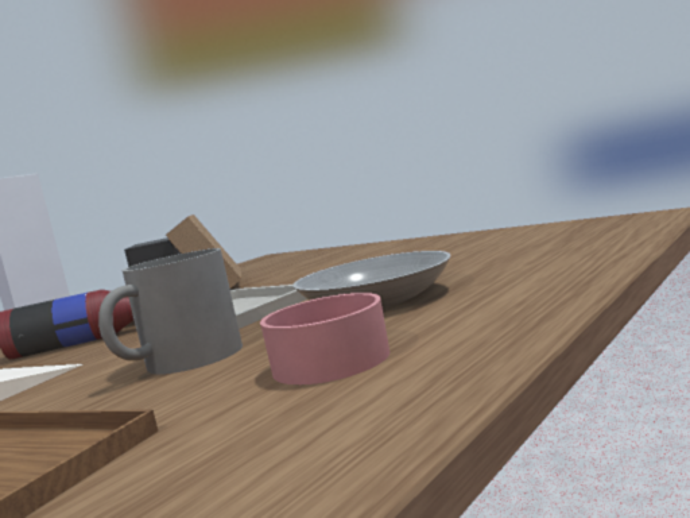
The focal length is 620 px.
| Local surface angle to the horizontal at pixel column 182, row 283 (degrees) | 90 |
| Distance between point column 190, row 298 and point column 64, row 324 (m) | 0.272 |
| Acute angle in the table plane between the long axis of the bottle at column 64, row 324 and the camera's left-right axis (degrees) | 11 |
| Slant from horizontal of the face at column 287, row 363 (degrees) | 89 |
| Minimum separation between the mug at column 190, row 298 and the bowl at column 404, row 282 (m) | 0.067 |
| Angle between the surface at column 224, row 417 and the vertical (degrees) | 90 |
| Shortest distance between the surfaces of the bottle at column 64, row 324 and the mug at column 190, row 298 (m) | 0.158 |
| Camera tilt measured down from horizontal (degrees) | 7 |
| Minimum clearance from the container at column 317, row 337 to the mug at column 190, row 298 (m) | 0.072 |
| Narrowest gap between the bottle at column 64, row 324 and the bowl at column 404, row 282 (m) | 0.197 |
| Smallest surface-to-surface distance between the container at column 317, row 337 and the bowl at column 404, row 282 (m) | 0.064 |
